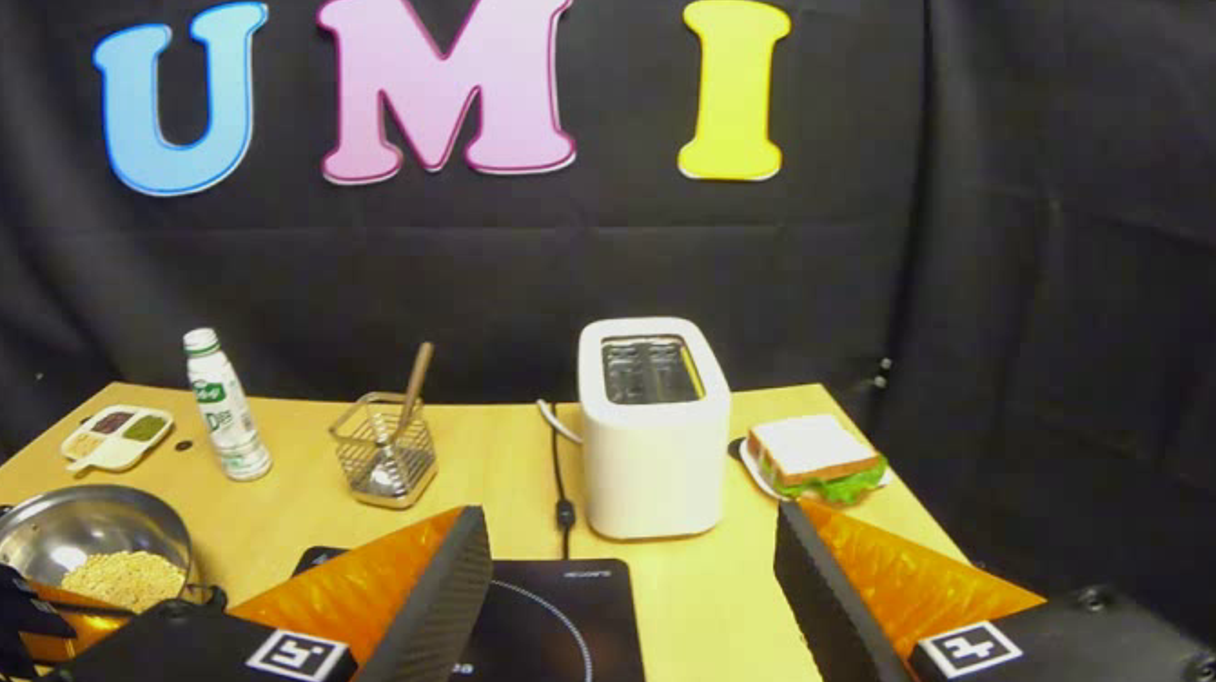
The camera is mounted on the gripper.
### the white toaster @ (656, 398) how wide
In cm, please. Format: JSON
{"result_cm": 12.1}

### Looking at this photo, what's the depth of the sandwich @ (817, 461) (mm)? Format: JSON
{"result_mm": 524}

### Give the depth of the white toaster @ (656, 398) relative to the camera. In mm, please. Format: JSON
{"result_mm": 487}

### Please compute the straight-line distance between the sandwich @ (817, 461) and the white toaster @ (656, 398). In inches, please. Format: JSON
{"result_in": 7.5}

